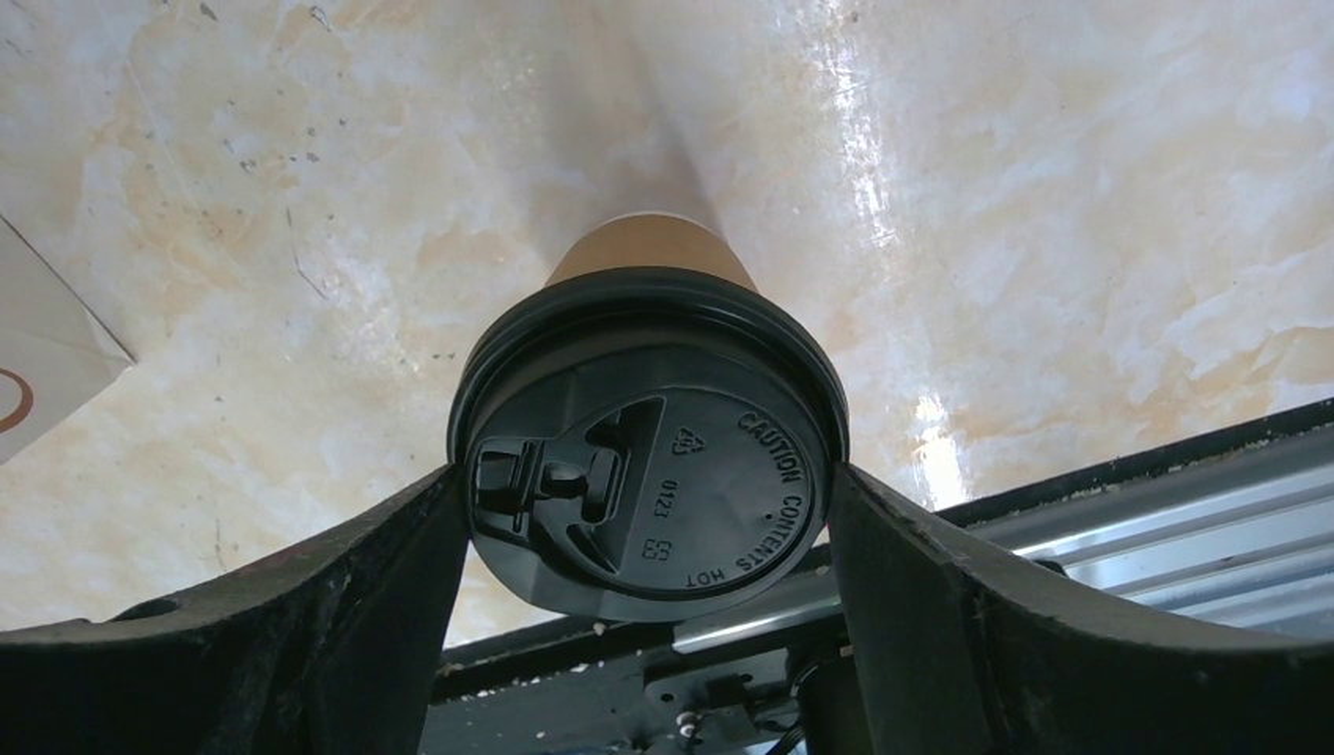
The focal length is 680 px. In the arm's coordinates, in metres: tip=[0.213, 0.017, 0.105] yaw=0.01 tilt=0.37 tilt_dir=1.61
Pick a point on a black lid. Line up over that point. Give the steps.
Black lid: pixel (650, 416)
Where the gripper would land: (649, 475)
Offset right in the picture ≈ 0.000 m
Offset up in the picture ≈ 0.022 m
Picture right, in the arm's axes = (cos(yaw), sin(yaw)) = (cos(0.01), sin(0.01)) = (1.000, 0.010)
Picture up, in the arm's axes = (-sin(yaw), cos(yaw)) = (-0.010, 1.000)
Move = offset right × picture right + offset up × picture up = 0.000 × (1.000, 0.010) + 0.022 × (-0.010, 1.000) = (0.000, 0.022) m
Goal = tip + move = (0.213, 0.017) + (0.000, 0.022) = (0.213, 0.039) m
Distance to move = √(0.000² + 0.022²) = 0.022 m
Lined up already (within 0.02 m)? 0.022 ≥ 0.02, so no
